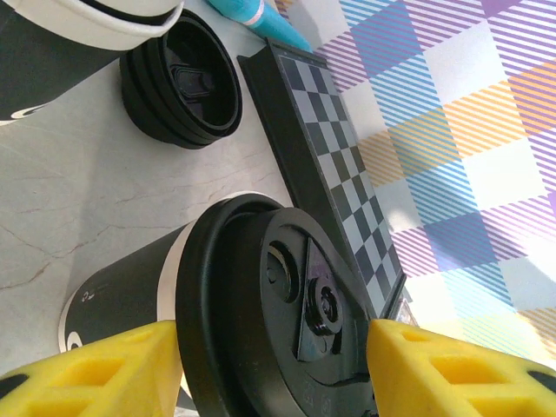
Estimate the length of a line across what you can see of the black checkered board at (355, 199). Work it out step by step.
Actual size ≈ 32.2 cm
Edges: (302, 61), (391, 291)
Size in pixels = √((391 - 302)² + (291 - 61)²) = 247 px
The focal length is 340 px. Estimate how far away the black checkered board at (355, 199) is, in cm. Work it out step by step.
Depth = focal length × actual size / size in pixels = 340 × 32.2 / 247 = 44.3 cm
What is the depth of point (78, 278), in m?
0.180
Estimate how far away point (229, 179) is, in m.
0.309
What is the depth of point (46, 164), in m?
0.183
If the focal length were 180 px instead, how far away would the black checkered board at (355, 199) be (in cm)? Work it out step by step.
Depth = focal length × actual size / size in pixels = 180 × 32.2 / 247 = 23.5 cm
